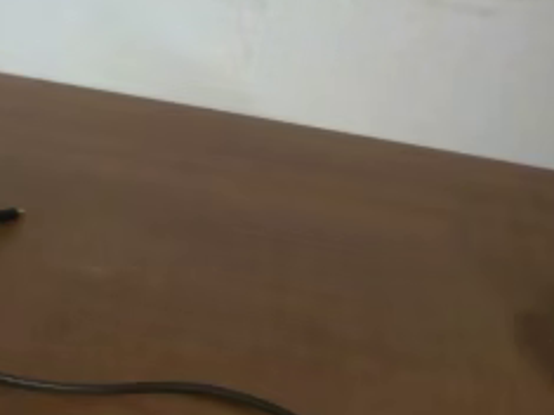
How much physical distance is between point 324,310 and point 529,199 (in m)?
0.232

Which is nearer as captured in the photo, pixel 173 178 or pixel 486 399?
pixel 486 399

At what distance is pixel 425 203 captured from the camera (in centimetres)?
54.3

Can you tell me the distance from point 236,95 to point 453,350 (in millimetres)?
302

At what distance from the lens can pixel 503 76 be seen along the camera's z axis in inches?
23.44

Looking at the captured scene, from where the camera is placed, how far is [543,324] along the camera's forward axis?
0.439 metres

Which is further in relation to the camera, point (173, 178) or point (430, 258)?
point (173, 178)

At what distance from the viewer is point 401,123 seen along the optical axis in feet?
2.049

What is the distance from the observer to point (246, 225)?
1.576 ft

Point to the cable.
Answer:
(121, 387)

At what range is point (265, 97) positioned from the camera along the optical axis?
625 mm

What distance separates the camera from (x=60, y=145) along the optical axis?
54.0cm

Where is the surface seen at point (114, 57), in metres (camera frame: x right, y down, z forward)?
(-0.135, -0.124, 0.623)

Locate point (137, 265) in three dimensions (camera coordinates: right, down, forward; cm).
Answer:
(-7.9, 3.2, 42.6)

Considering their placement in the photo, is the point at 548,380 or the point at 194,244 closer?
the point at 548,380

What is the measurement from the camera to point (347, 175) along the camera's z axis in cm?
56.2

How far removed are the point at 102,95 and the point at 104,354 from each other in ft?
1.056

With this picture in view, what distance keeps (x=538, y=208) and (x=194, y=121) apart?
0.264 meters
